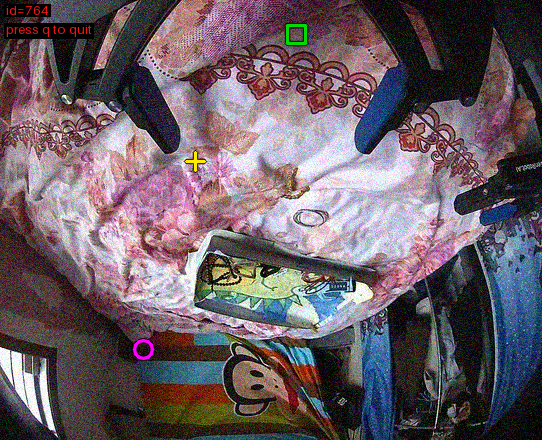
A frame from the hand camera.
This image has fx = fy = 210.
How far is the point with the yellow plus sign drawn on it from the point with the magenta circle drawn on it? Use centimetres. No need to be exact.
Around 176 cm.
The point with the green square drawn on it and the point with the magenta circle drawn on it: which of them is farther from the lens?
The point with the magenta circle drawn on it.
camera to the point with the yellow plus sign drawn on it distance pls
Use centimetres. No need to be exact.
Around 21 cm.
